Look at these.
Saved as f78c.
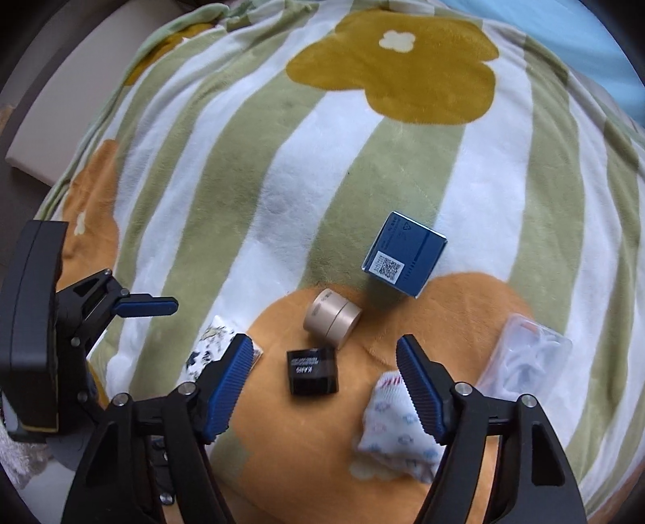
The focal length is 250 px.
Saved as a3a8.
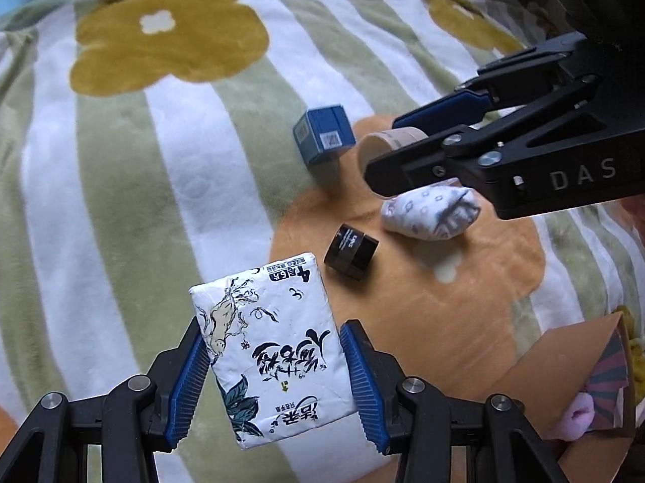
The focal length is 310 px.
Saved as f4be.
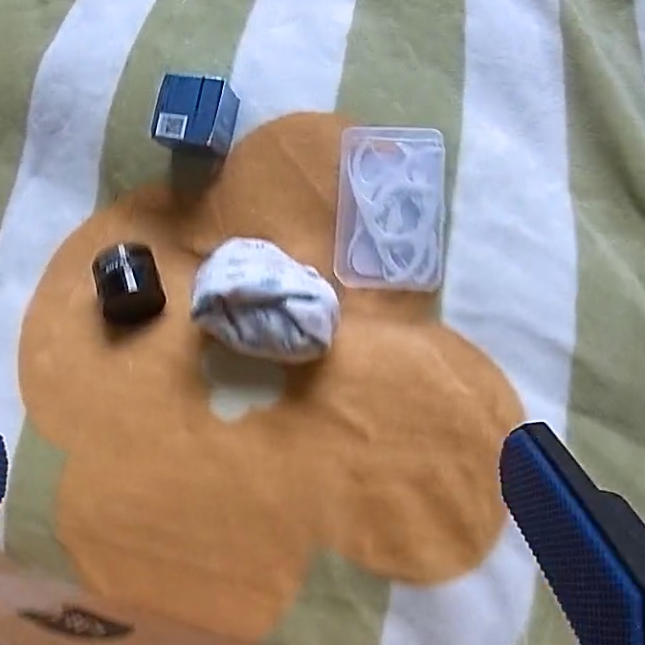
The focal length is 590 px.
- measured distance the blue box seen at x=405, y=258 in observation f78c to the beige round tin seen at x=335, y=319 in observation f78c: 5.9 cm.
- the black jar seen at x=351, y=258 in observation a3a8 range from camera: 22.1 cm.
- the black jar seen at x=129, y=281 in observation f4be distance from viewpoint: 30.3 cm.
